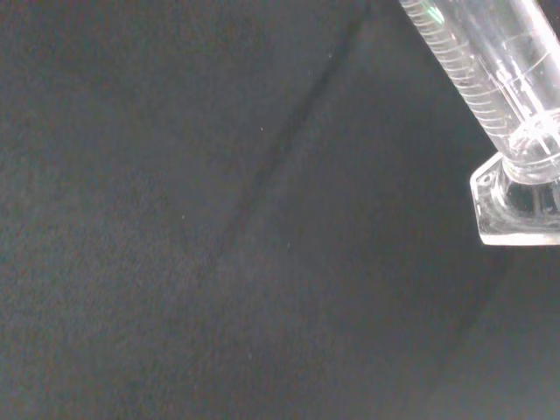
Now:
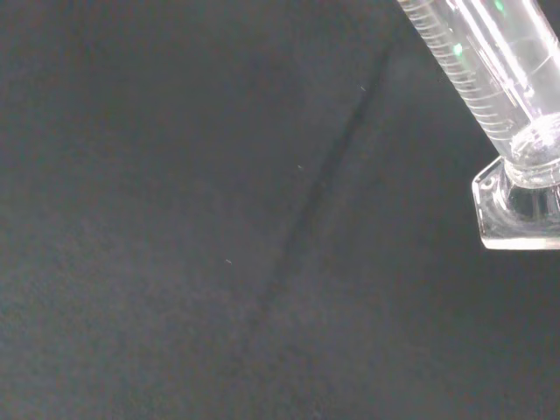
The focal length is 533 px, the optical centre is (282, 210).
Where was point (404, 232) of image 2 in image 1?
[348, 198]
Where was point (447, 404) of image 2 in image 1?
[361, 349]
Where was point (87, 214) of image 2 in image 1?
[37, 159]
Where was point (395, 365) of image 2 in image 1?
[322, 316]
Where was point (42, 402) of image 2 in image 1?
out of view
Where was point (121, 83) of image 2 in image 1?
[83, 18]
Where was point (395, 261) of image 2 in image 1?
[336, 224]
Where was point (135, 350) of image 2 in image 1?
[80, 299]
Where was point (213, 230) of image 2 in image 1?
[169, 184]
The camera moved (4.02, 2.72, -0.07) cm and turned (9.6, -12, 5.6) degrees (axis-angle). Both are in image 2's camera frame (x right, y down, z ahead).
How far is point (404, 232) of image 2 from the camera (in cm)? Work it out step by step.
Same point in image 1: (348, 198)
Lens distortion: small
With the camera's turn undone = (348, 198) rotated by (-9.6, 12, -5.6) degrees = (470, 277)
Disparity in x = 470 − 404 = 66 px
Pixels from centre = 470 − 282 = 188 px
Depth = (focal length × move right − pixels from centre × move ahead) / disparity = (533 × 4.02 − 188 × (-0.07)) / 66 = (2142.66 − (-13.16)) / 66 = 2155.82 / 66 = 32.7 cm
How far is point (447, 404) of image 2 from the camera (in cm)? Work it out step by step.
Same point in image 1: (361, 349)
Lens distortion: small
With the camera's turn undone = (361, 349) rotated by (-9.6, 12, -5.6) degrees = (510, 446)
Disparity in x = 510 − 447 = 63 px
Pixels from centre = 510 − 282 = 228 px
Depth = (focal length × move right − pixels from centre × move ahead) / disparity = (533 × 4.02 − 228 × (-0.07)) / 63 = (2142.66 − (-15.96)) / 63 = 2158.62 / 63 = 34.3 cm
